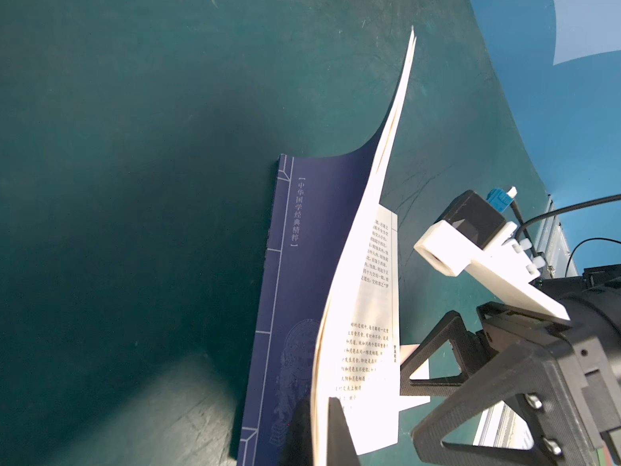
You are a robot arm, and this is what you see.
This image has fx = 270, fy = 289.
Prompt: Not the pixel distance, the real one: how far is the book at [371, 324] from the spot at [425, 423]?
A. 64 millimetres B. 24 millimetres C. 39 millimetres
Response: A

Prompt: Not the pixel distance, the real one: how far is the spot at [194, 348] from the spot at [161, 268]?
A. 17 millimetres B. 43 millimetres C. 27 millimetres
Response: B

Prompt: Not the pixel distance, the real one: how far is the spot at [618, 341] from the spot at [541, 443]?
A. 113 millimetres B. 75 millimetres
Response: B

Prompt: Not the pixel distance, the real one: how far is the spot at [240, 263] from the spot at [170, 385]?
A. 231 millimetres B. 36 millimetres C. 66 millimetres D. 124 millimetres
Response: C

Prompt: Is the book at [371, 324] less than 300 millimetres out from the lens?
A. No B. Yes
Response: B

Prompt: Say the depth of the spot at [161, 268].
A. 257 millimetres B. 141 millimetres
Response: B

